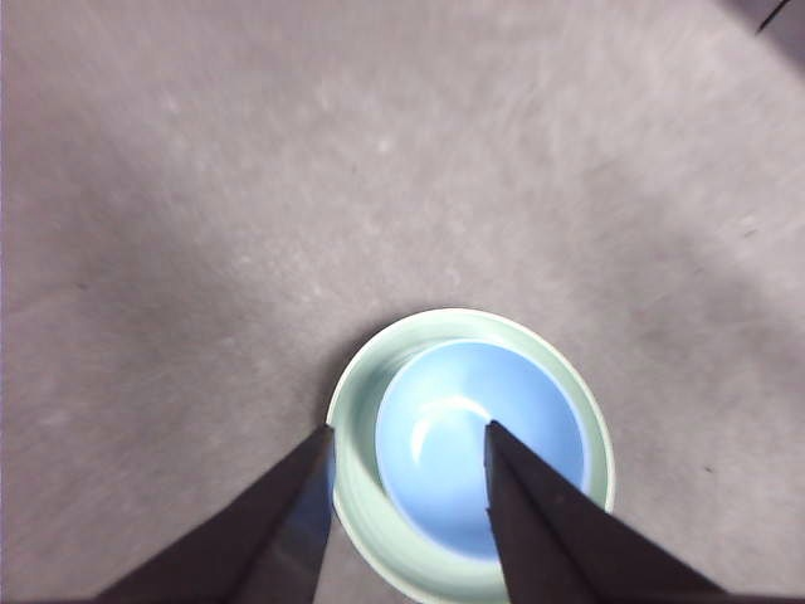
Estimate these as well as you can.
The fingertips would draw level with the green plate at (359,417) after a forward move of 23 cm.
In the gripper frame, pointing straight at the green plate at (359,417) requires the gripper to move down.
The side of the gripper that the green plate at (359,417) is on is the left.
